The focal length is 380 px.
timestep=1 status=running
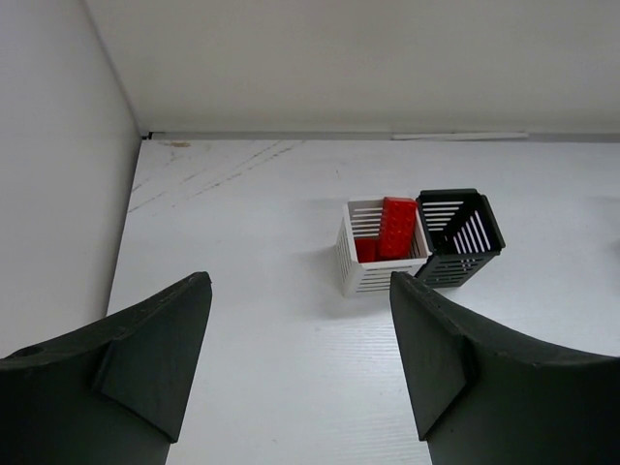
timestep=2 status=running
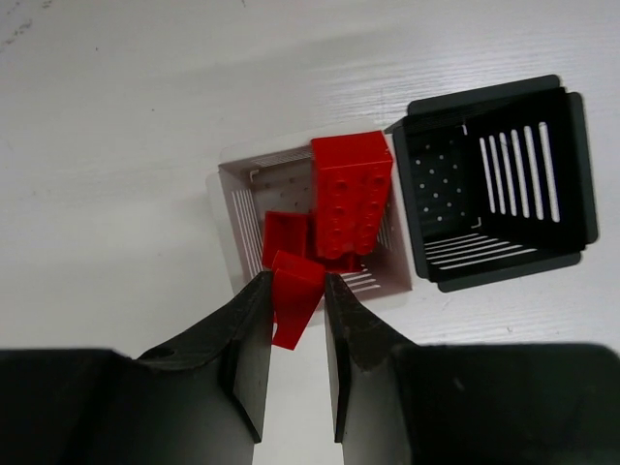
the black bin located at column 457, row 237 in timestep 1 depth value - 19.3 in.
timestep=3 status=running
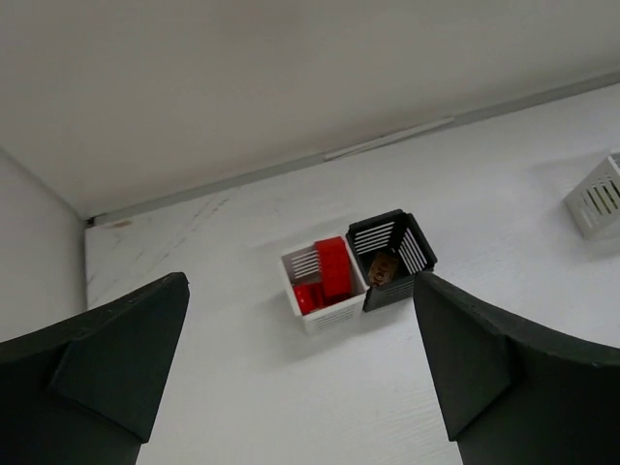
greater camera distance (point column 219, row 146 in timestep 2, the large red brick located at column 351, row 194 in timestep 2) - Point column 219, row 146 in timestep 2.
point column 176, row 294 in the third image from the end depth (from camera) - 4.6 in.
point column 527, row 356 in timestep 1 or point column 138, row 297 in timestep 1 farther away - Point column 138, row 297 in timestep 1.
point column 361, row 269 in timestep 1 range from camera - 15.5 in.
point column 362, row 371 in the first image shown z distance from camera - 17.1 in.
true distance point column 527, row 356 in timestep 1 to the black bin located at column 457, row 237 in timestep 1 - 17.8 in.
